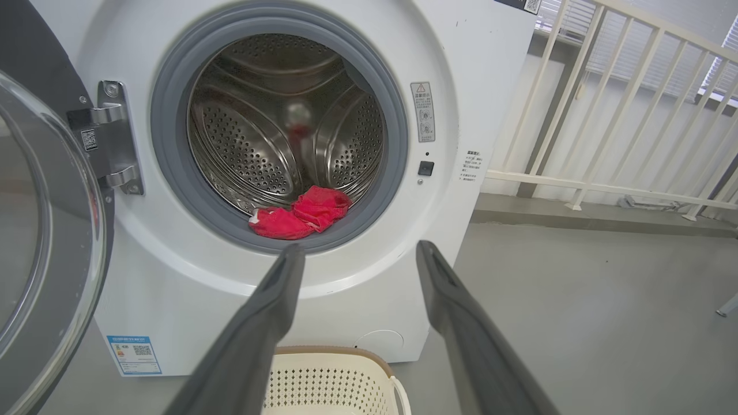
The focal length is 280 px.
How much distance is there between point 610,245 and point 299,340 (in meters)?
1.670

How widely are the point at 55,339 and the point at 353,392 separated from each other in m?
0.442

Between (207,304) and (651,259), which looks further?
(651,259)

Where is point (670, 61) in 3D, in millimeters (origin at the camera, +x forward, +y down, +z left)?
(1354, -837, -1561)

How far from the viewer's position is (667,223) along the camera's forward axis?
5.578ft

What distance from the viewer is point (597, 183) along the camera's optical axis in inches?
65.92

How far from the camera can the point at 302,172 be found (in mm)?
755

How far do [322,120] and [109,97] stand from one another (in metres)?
0.440

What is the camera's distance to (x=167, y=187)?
0.369 meters

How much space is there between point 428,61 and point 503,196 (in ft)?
4.911

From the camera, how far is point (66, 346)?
208 mm

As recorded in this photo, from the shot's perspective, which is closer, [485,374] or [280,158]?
[485,374]

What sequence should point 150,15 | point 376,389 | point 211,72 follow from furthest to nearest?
point 211,72, point 376,389, point 150,15

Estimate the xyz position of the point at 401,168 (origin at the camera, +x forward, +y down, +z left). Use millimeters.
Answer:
(413, -79, -48)

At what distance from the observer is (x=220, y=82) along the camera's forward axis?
624 millimetres

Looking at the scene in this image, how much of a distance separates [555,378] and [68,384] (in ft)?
3.365

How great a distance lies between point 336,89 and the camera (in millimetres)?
664

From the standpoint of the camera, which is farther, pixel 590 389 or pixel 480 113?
pixel 590 389

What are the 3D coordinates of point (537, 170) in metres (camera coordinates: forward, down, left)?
(1.614, -0.298, -0.970)

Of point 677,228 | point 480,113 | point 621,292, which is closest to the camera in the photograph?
point 480,113

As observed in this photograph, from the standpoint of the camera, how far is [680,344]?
83.8 centimetres

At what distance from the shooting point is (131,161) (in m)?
0.339

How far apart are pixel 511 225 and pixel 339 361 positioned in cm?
127.5
